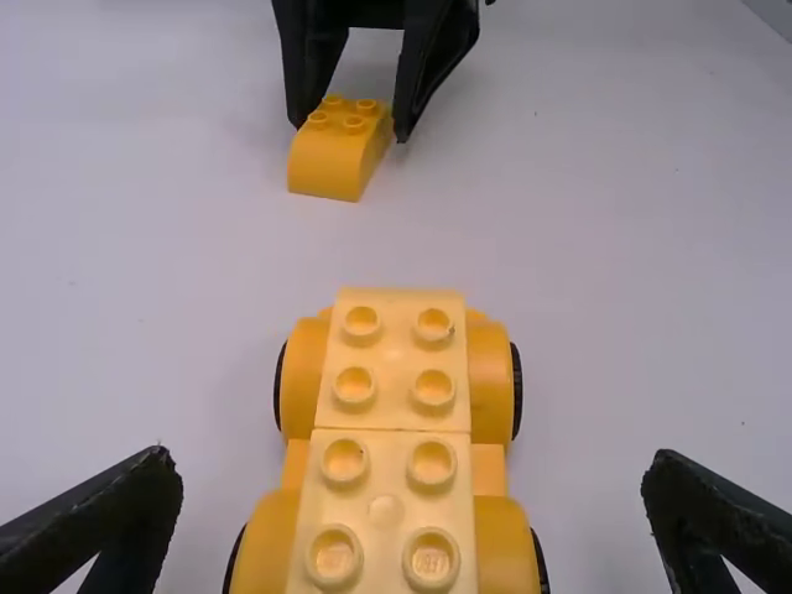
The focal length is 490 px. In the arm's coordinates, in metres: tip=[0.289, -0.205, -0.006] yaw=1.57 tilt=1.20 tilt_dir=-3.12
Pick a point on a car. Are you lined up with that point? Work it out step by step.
Car: pixel (386, 371)
Spot straight below the gripper: (409, 476)
Offset right in the picture: about -0.004 m
Offset up in the picture: about 0.020 m
Picture right, in the arm's axes = (cos(yaw), sin(yaw)) = (cos(1.57), sin(1.57)) = (0.001, 1.000)
Picture up, in the arm's axes = (-sin(yaw), cos(yaw)) = (-1.000, 0.001)
Move = offset right * picture right + offset up * picture up = -0.004 * (0.001, 1.000) + 0.020 * (-1.000, 0.001) = (-0.020, -0.004) m
Goal = tip + move = (0.289, -0.205) + (-0.020, -0.004) = (0.269, -0.209) m
Distance to move = sqrt((-0.020)^2 + (-0.004)^2) = 0.02040 m
Lined up (within 0.02 m)? 0.02040 >= 0.02, so no
